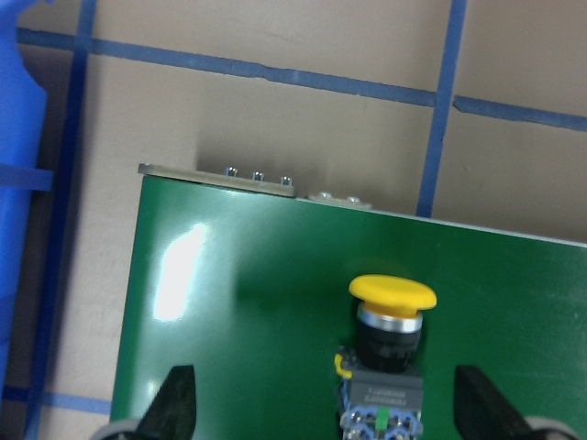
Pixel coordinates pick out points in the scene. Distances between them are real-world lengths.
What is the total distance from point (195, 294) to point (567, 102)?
0.27m

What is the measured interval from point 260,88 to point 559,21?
0.664 ft

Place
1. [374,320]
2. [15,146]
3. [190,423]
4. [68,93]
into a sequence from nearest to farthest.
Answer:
[190,423], [374,320], [15,146], [68,93]

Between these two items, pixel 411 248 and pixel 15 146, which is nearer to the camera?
pixel 411 248

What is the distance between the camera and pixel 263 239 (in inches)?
8.52

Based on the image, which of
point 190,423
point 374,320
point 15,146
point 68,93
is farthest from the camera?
point 68,93

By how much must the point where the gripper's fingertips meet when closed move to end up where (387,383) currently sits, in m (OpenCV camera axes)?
(0.032, 0.022, 0.048)

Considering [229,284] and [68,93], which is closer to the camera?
[229,284]

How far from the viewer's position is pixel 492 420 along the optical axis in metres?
0.12

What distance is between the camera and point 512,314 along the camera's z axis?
21.8 cm

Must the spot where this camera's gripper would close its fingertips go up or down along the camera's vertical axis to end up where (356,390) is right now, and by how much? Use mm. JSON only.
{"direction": "down", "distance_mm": 25}

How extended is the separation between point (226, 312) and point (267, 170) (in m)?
0.10

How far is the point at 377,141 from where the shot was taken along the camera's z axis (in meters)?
0.28

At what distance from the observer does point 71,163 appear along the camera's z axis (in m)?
0.28

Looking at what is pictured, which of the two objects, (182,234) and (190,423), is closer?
(190,423)

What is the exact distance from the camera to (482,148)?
0.928ft

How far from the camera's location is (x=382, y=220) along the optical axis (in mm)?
216

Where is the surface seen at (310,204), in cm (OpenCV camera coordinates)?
(0.7, -0.9, 21.6)

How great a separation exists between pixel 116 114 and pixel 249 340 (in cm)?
17.5

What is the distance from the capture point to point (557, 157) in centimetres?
28.3

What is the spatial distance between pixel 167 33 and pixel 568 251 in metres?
0.27

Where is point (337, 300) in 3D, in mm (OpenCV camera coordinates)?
(21, 40, 218)

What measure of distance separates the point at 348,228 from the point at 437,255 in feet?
0.16

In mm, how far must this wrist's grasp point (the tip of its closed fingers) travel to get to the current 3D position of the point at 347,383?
57

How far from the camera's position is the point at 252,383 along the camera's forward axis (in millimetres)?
219

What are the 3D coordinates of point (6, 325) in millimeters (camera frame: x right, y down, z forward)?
(-189, 68, 277)

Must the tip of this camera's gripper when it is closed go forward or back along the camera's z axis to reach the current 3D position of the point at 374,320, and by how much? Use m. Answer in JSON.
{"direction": "forward", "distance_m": 0.051}
